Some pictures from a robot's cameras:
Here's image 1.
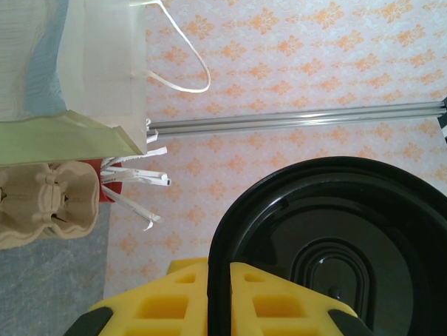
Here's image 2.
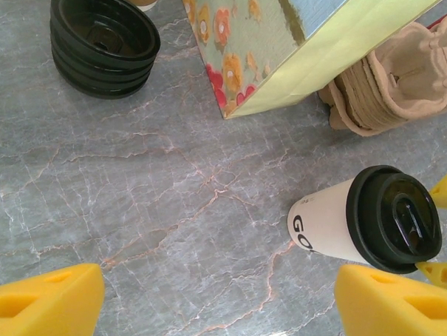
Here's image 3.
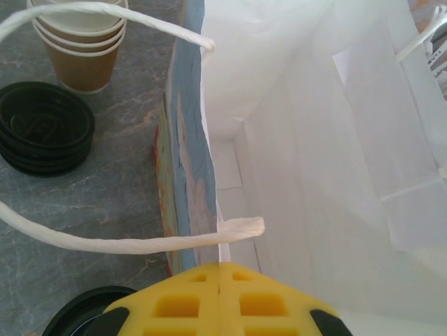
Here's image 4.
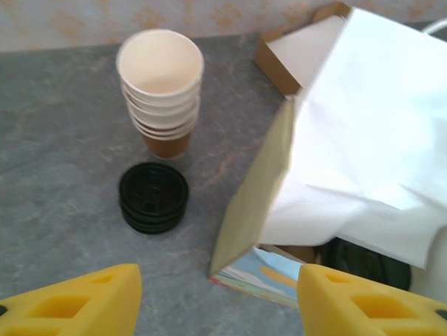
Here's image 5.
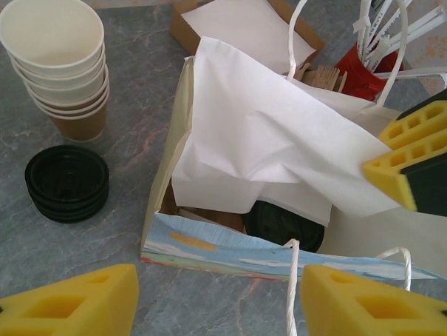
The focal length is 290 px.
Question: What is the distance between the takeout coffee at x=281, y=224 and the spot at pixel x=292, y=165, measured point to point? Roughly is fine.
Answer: 0.10 metres

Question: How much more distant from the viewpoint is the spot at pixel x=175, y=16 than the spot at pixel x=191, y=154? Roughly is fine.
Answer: 0.25 metres

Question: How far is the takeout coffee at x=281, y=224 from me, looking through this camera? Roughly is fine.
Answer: 0.31 metres

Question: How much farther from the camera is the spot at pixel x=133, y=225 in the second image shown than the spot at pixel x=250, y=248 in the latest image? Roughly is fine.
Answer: 0.11 metres

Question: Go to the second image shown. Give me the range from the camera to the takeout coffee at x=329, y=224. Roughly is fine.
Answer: 0.26 metres

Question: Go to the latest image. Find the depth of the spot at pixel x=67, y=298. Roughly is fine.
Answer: 0.07 metres

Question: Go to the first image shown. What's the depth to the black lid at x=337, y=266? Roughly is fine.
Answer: 0.11 metres

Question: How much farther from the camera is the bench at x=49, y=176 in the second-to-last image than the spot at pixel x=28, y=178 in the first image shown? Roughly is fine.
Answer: 0.09 metres

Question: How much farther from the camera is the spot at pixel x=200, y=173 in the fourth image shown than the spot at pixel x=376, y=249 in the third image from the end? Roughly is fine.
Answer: 0.27 metres

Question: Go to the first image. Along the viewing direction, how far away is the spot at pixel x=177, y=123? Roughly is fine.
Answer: 0.87 metres

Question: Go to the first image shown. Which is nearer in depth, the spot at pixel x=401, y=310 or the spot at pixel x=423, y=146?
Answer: the spot at pixel x=401, y=310

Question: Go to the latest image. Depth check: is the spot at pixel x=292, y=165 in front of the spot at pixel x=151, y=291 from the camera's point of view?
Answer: yes

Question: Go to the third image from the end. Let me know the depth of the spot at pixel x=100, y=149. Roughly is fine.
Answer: 0.35 metres

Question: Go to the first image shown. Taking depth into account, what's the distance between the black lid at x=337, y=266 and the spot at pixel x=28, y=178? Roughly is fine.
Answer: 0.35 metres

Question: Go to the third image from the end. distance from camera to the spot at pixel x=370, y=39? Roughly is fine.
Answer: 0.19 metres

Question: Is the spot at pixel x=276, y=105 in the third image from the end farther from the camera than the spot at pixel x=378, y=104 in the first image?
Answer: no

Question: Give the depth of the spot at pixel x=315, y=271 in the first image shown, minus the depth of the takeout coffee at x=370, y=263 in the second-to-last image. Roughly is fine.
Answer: -0.19 metres

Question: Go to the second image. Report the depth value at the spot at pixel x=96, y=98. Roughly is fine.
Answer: 0.28 metres

